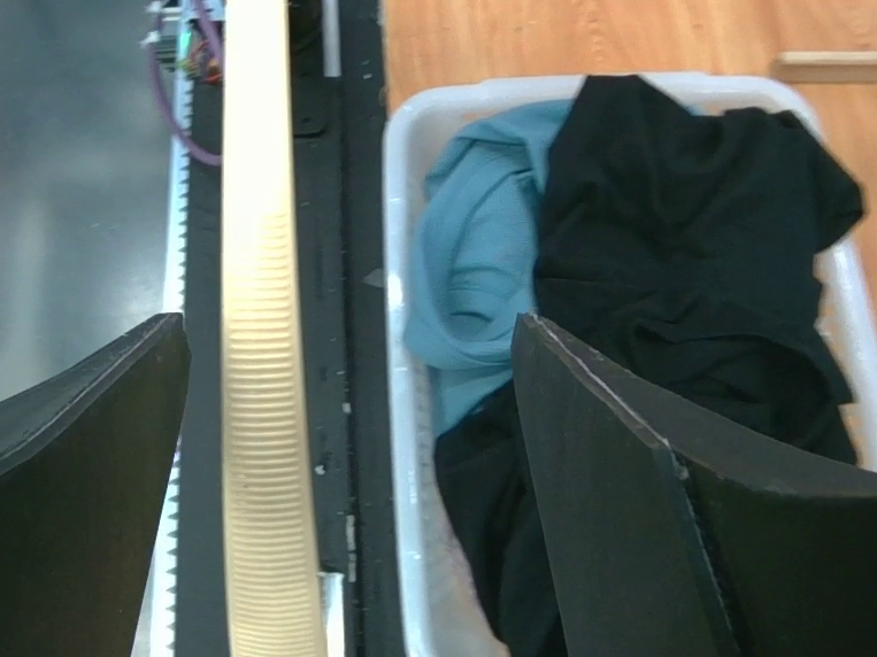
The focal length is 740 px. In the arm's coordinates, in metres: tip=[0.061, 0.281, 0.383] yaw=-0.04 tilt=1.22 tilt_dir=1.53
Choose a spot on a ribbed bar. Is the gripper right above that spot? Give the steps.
Ribbed bar: pixel (258, 262)
Where the gripper would land: (361, 449)
Offset right in the picture ≈ -0.016 m
Offset up in the picture ≈ 0.009 m
Picture right, in the arm's axes = (cos(yaw), sin(yaw)) = (cos(-0.04), sin(-0.04)) = (0.999, -0.040)
Picture up, in the arm's axes = (-sin(yaw), cos(yaw)) = (0.040, 0.999)
Move = offset right · picture right + offset up · picture up = -0.016 · (0.999, -0.040) + 0.009 · (0.040, 0.999) = (-0.016, 0.010) m
Goal = tip + move = (0.061, 0.281) + (-0.016, 0.010) = (0.045, 0.291) m
Distance to move = √((-0.016)² + 0.010²) = 0.019 m
Lined up (within 0.02 m)? 0.019 < 0.02, so yes
